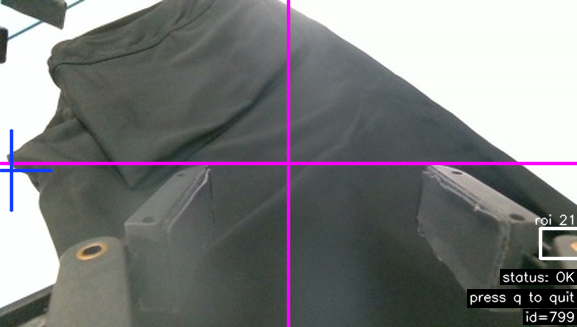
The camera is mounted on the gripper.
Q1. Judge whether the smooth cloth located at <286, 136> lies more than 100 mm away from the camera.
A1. Yes.

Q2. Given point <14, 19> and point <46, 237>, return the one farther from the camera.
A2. point <14, 19>

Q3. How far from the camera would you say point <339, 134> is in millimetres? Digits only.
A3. 171

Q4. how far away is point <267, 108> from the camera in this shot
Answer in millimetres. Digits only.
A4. 192

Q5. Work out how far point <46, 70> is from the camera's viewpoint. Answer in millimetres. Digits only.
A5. 264

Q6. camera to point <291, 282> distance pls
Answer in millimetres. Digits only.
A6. 129

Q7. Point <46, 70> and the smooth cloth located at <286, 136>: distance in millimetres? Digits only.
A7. 243

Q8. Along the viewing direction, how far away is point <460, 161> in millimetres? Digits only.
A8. 149

